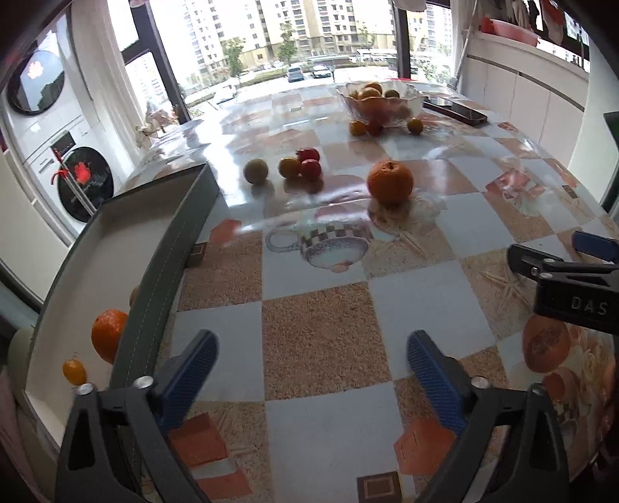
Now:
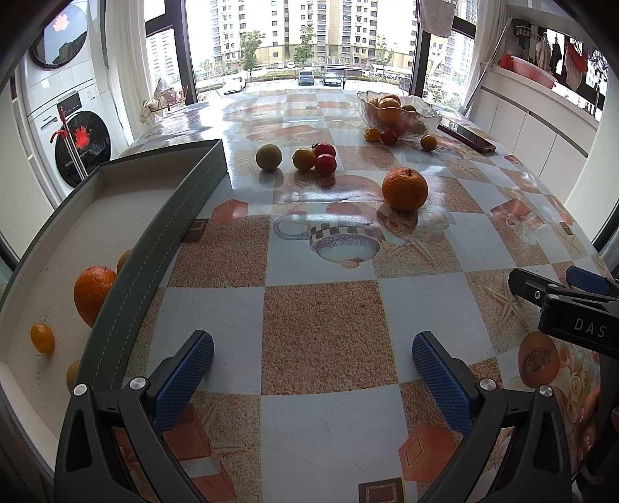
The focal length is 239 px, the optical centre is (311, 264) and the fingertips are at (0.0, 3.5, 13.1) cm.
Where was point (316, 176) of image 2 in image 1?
[304, 182]
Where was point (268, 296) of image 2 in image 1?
[265, 309]
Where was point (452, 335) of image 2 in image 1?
[448, 327]
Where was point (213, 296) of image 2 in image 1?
[217, 315]
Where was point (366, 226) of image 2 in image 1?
[354, 227]
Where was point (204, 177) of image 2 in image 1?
[197, 202]
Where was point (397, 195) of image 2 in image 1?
[382, 190]
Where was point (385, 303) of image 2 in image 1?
[376, 303]
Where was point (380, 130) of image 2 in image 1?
[365, 122]
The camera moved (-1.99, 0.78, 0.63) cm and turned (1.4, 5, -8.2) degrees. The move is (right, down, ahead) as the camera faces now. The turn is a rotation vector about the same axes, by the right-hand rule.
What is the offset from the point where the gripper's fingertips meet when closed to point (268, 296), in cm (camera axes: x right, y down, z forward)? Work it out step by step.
In image 1: (265, 309)
Lens distortion: small
With the camera's turn undone = (265, 309) rotated by (-1.4, -5, 8.2) degrees = (236, 307)
Parallax in x = 236 − 268 = -32 px
Pixels from centre = 236 − 311 = -75 px
Depth = (focal length × move right − pixels from centre × move ahead) / parallax = (239 × (-1.99) − (-75) × 0.63) / (-32) = (-475.61 − (-47.25)) / (-32) = -428.36 / (-32) = 13.4 cm
Right of the camera = (x − centre x) × depth / focal length = (268 − 311) × 13.4 / 239 = -2.4 cm
Down from the camera = (y − centre y) × depth / focal length = (296 − 264) × 13.4 / 239 = 1.8 cm
From the fingertips = (right, down, depth) − fingertips = (-2.4, 1.8, 13.4) − (0.0, 3.5, 13.1) = (-2.4, -1.7, 0.3) cm
Between the fingers? maybe
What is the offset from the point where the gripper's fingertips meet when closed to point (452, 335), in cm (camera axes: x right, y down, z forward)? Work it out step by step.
In image 1: (448, 327)
Lens distortion: too large to triangulate
Depth by eye ≈ 11.3 cm
Right of the camera ≈ 7.9 cm
Down from the camera ≈ 4.0 cm
From the fingertips = (right, down, depth) − fingertips = (7.9, 4.0, 11.3) − (0.0, 3.5, 13.1) = (7.9, 0.5, -1.8) cm
Between the fingers? no
